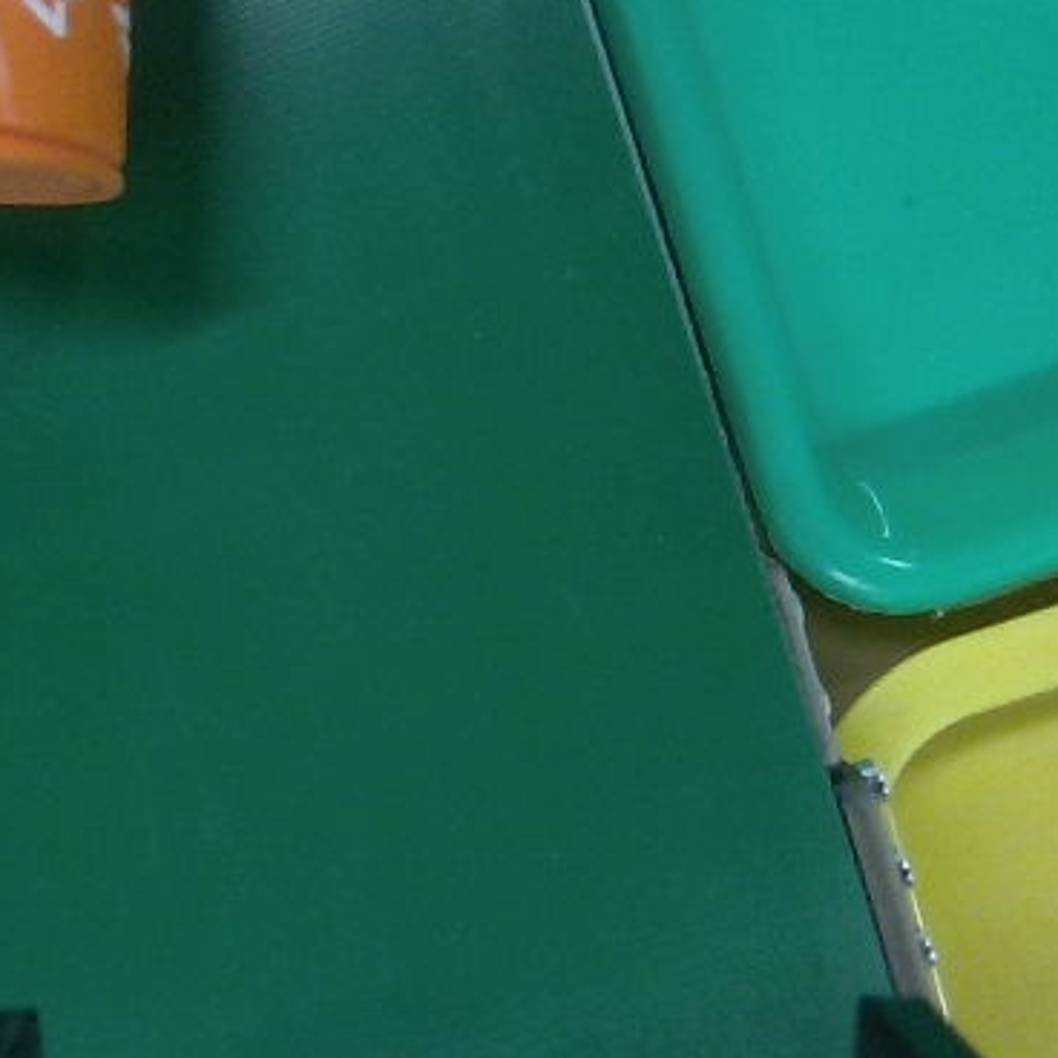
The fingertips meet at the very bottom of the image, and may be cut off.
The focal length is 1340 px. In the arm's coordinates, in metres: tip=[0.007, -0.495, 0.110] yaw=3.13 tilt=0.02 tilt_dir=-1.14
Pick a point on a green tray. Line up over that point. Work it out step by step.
Green tray: at (947, 102)
Where the gripper would land: (424, 910)
Offset right in the image ≈ 0.103 m
Offset up in the image ≈ 0.131 m
Image right, in the arm's axes = (cos(yaw), sin(yaw)) = (cos(3.13), sin(3.13)) = (-1.000, 0.012)
Image up, in the arm's axes = (-sin(yaw), cos(yaw)) = (-0.012, -1.000)
Move = offset right · image right + offset up · image up = 0.103 · (-1.000, 0.012) + 0.131 · (-0.012, -1.000) = (-0.105, -0.130) m
Goal = tip + move = (0.007, -0.495) + (-0.105, -0.130) = (-0.098, -0.625) m
Distance to move = √((-0.105)² + (-0.130)²) = 0.167 m
Lined up before the move (within 0.02 m)? 0.167 ≥ 0.02, so no
